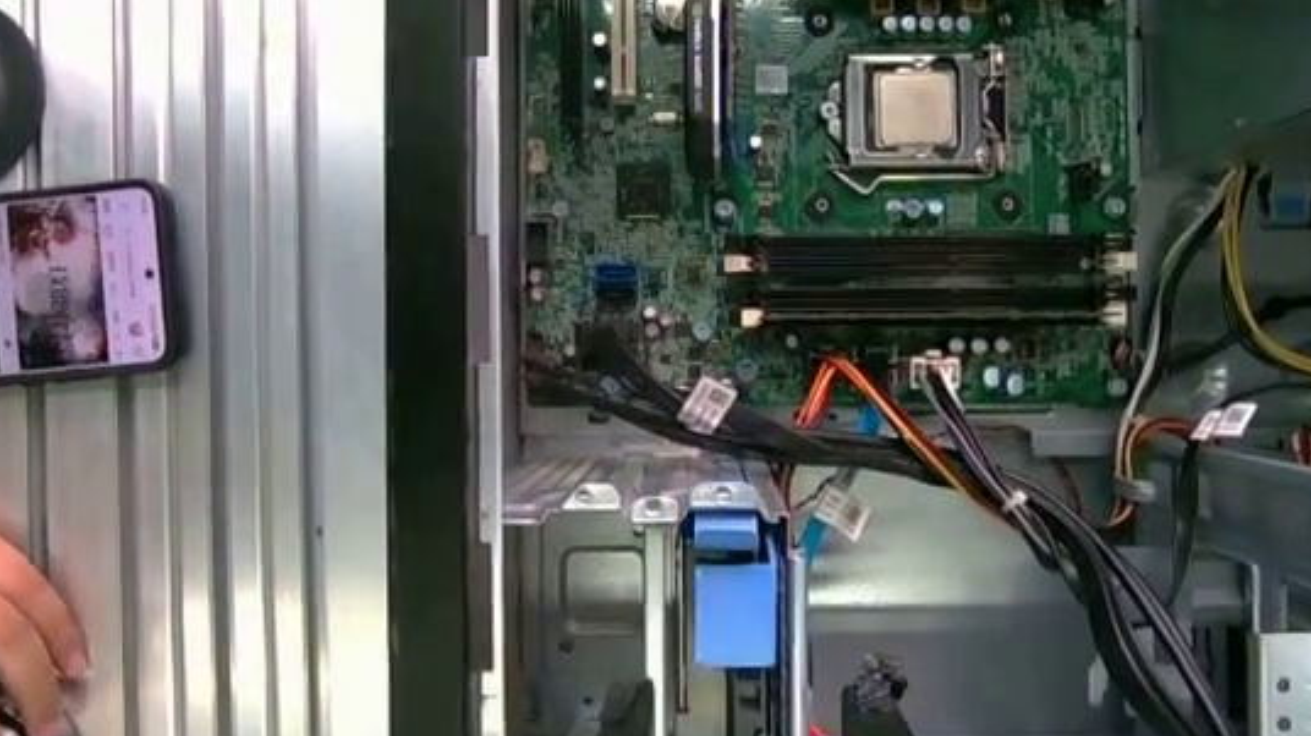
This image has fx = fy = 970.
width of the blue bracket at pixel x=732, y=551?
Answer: 2.2cm.
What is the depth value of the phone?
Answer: 39.6cm.
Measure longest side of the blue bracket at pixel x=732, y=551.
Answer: 4.0cm.
